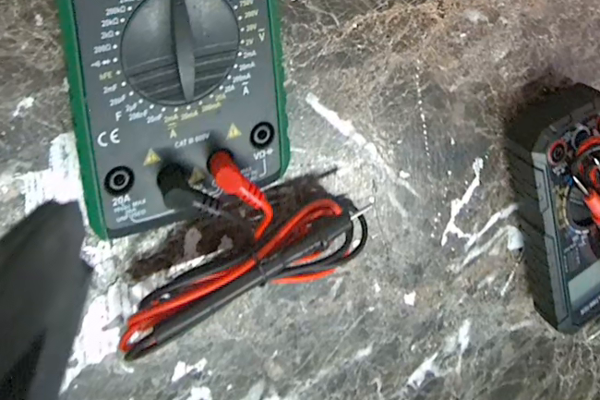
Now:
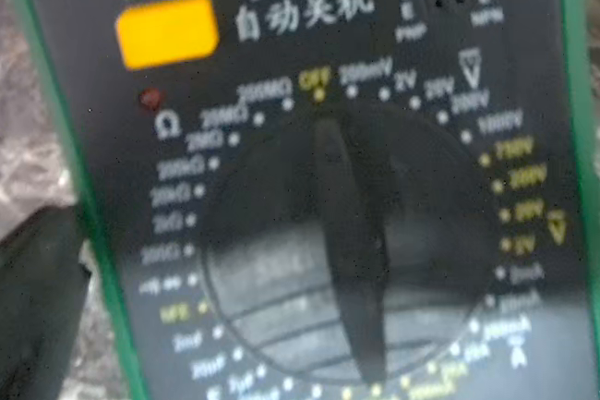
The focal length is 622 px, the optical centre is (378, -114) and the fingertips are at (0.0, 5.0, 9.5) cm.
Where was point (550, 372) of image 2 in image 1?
[258, 97]
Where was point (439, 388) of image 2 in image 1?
[214, 105]
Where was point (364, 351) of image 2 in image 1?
[185, 87]
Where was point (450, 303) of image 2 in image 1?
[221, 65]
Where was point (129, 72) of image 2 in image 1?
out of view
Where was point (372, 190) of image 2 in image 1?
[192, 18]
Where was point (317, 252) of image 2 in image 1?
[169, 44]
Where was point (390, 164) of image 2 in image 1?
[200, 7]
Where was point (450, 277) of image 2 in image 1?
[221, 53]
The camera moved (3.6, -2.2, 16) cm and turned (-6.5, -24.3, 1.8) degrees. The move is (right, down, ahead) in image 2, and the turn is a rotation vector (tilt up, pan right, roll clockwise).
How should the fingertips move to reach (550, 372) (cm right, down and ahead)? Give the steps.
Same point in image 1: (258, 97)
Lens distortion: small
With the camera's turn undone = (258, 97) rotated by (6.5, 24.3, -1.8) degrees = (531, 21)
Shift in y = 21 − 372 = -351 px
Pixels from centre = 21 − (-114) = 135 px
Depth = (focal length × move down − pixels from centre × move ahead) ÷ shift = (622 × (-2.2) − 135 × 16) ÷ (-351) = (-1368.4 − 2160) ÷ (-351) = -3528.4 ÷ (-351) = 10.1 cm
Right of the camera ≈ 2.8 cm
Down from the camera ≈ 7.4 cm
Offset = (right, down, depth) − fingertips = (2.8, 7.4, 10.1) − (0.0, 5.0, 9.5) = (2.8, 2.4, 0.6) cm
Is that point where the fingertips would close? no
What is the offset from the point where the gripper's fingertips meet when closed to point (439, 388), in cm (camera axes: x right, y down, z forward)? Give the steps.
Same point in image 1: (214, 105)
Lens distortion: small
With the camera's turn undone = (214, 105) rotated by (6.5, 24.3, -1.8) degrees = (489, 25)
Shift in y = 25 − 388 = -363 px
Pixels from centre = 25 − (-114) = 139 px
Depth = (focal length × move down − pixels from centre × move ahead) ÷ shift = (622 × (-2.2) − 139 × 16) ÷ (-363) = (-1368.4 − 2224) ÷ (-363) = -3592.4 ÷ (-363) = 9.9 cm
Right of the camera ≈ 1.0 cm
Down from the camera ≈ 7.5 cm
Offset = (right, down, depth) − fingertips = (1.0, 7.5, 9.9) − (0.0, 5.0, 9.5) = (1.0, 2.5, 0.4) cm
Is that point where the fingertips would close? no
